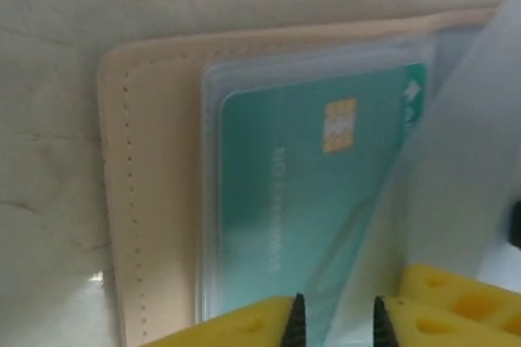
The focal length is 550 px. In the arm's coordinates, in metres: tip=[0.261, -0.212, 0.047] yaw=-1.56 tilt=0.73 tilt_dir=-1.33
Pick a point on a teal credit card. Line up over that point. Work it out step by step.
Teal credit card: at (308, 148)
Where the gripper would land: (256, 263)
Gap right in the image: about 0.013 m
Gap up in the image: about 0.023 m
Image right, in the arm's axes = (cos(yaw), sin(yaw)) = (cos(-1.56), sin(-1.56)) = (0.011, -1.000)
Image up, in the arm's axes = (-sin(yaw), cos(yaw)) = (1.000, 0.011)
Move = gap right * image right + gap up * image up = 0.013 * (0.011, -1.000) + 0.023 * (1.000, 0.011) = (0.023, -0.013) m
Target = tip + move = (0.261, -0.212) + (0.023, -0.013) = (0.284, -0.225) m
Length of the move = sqrt(0.023^2 + (-0.013)^2) = 0.026 m
Lined up already (within 0.02 m)? 0.026 >= 0.02, so no
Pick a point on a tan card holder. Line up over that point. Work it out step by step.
Tan card holder: at (151, 78)
Where the gripper would land: (256, 263)
Gap right in the image: about -0.016 m
Gap up in the image: about 0.040 m
Image right, in the arm's axes = (cos(yaw), sin(yaw)) = (cos(-1.56), sin(-1.56)) = (0.011, -1.000)
Image up, in the arm's axes = (-sin(yaw), cos(yaw)) = (1.000, 0.011)
Move = gap right * image right + gap up * image up = -0.016 * (0.011, -1.000) + 0.040 * (1.000, 0.011) = (0.040, 0.016) m
Target = tip + move = (0.261, -0.212) + (0.040, 0.016) = (0.301, -0.196) m
Length of the move = sqrt(0.040^2 + 0.016^2) = 0.043 m
Lined up already (within 0.02 m)? 0.043 >= 0.02, so no
